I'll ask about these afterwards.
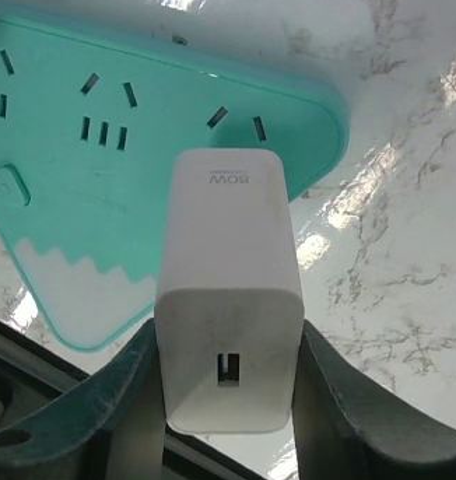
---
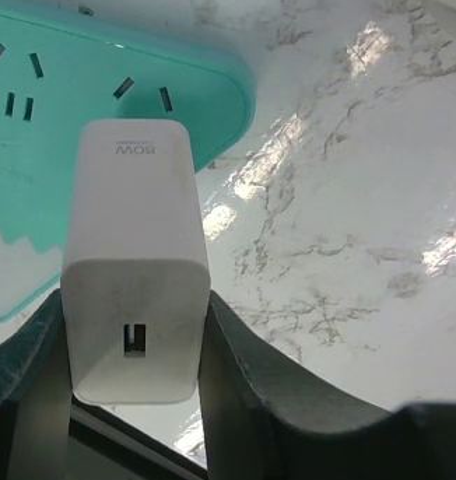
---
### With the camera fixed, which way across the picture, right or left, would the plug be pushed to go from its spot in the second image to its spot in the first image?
Right.

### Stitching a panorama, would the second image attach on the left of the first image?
No.

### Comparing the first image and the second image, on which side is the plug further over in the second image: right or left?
Left.

